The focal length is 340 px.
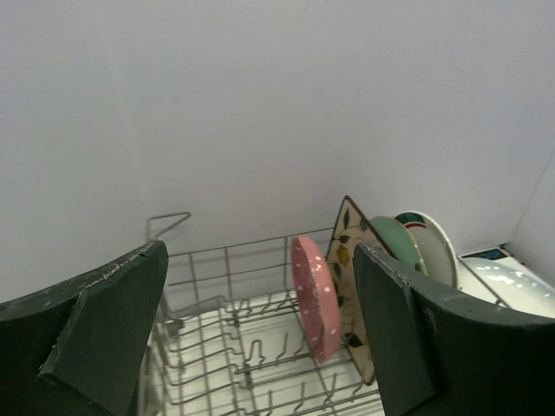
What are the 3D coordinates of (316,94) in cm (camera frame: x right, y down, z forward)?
(6.7, -17.0, 49.6)

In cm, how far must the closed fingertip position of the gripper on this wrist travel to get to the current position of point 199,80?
35.7

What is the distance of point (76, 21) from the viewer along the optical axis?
373 millimetres

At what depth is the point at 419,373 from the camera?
0.08 metres

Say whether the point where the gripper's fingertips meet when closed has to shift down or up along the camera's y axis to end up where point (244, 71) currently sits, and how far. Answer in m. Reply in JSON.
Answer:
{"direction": "up", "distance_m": 0.202}

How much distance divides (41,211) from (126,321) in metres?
0.46

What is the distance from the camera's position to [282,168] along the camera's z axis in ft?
1.80

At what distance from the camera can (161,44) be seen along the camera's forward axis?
1.337ft

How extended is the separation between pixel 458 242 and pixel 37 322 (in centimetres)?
86.6

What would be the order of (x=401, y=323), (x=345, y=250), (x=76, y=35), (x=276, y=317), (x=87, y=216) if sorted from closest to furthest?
(x=401, y=323), (x=76, y=35), (x=87, y=216), (x=345, y=250), (x=276, y=317)

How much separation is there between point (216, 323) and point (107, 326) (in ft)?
1.86

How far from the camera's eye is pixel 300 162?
55.1cm

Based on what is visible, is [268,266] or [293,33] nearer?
[293,33]

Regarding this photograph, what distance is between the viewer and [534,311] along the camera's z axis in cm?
66.0

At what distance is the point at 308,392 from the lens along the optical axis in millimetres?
520

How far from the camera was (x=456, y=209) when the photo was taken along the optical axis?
72.2 centimetres

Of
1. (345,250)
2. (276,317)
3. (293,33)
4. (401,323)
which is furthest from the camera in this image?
(276,317)

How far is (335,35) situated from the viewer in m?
0.46

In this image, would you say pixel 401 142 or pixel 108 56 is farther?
pixel 401 142

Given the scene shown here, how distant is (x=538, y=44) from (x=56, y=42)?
708 millimetres

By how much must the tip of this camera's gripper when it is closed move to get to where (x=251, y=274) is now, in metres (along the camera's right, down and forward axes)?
(-0.031, 0.104, 0.506)

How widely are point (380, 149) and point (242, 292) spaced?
37.2 cm

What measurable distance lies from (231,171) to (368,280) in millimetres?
421

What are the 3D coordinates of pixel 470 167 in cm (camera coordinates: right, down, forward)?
(39.3, -8.6, 66.6)

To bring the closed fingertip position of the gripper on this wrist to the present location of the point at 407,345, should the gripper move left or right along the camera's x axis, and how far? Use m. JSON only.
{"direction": "right", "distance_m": 0.042}

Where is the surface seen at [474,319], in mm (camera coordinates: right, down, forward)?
(39, 21, 64)
